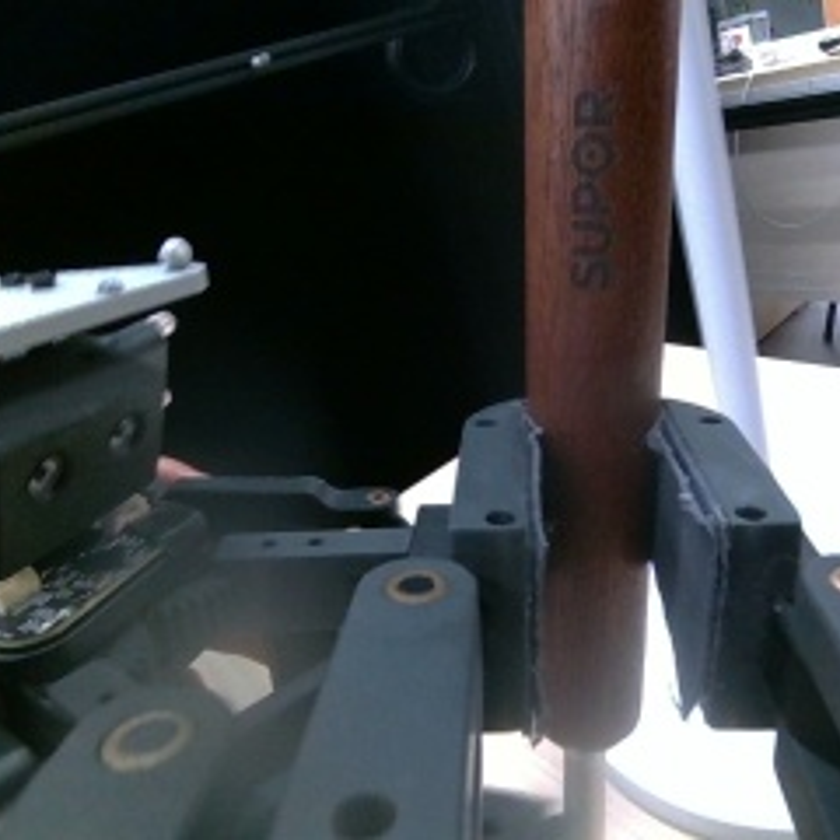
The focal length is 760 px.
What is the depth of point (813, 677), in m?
0.067
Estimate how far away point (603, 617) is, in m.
0.099
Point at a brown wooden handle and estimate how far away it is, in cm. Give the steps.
Pixel: (600, 43)
Endpoints: (526, 374), (659, 374)
Size in pixels = 659 − 526 = 133 px
True size ≈ 1.6 cm
Depth = focal length × true size / size in pixels = 760 × 1.6 / 133 = 9.1 cm
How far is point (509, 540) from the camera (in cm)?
7.1
